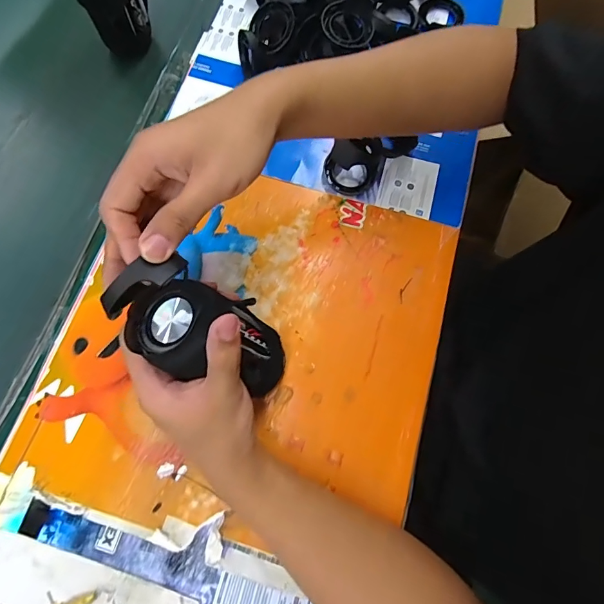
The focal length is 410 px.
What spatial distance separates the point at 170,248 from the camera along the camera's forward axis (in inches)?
10.32

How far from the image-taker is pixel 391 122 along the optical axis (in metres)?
0.334

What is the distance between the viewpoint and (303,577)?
0.336 meters

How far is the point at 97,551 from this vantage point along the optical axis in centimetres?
39.3

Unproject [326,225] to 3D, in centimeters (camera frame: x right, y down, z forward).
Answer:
(2.7, -9.1, 45.5)

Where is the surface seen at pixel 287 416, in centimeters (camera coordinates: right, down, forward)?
(-1.4, 10.7, 41.5)

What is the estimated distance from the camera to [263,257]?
0.445 metres

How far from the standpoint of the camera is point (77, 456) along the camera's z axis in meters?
0.402

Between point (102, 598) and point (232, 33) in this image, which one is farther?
point (232, 33)

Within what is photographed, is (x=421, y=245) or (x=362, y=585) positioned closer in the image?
(x=362, y=585)

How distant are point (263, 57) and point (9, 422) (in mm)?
475

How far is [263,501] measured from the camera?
1.093 ft

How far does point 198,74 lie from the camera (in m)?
0.485

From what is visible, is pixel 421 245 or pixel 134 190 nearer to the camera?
pixel 134 190

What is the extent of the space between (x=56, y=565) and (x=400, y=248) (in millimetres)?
438

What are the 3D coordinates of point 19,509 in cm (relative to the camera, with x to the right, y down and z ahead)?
(-25.5, 18.1, 39.6)

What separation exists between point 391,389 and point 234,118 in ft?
0.996

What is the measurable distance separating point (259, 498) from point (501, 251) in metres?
0.529

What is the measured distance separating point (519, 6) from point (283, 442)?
0.874 m

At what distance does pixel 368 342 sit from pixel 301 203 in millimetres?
172

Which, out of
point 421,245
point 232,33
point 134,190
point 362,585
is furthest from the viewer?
point 232,33

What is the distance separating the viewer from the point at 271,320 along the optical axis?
43.2 centimetres

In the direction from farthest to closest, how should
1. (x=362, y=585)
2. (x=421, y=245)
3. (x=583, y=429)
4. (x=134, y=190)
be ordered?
(x=421, y=245) > (x=583, y=429) > (x=362, y=585) > (x=134, y=190)
